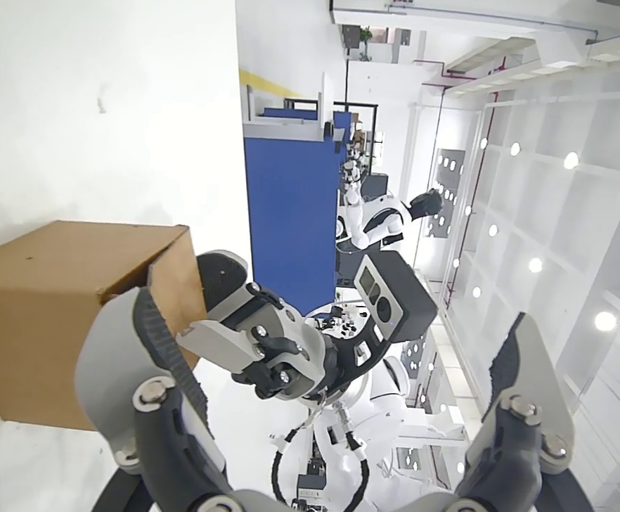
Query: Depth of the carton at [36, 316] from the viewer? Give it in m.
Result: Around 0.14 m
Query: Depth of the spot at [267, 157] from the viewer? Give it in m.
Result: Around 1.02 m
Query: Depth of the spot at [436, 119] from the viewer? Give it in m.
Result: Around 6.92 m
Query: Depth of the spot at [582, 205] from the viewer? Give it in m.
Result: Around 4.65 m
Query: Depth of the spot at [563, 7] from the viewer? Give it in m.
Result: Around 4.51 m
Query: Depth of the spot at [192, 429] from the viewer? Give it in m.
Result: Around 0.07 m
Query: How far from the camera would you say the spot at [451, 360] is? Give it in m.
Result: Around 6.93 m
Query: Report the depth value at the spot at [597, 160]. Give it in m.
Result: Around 4.54 m
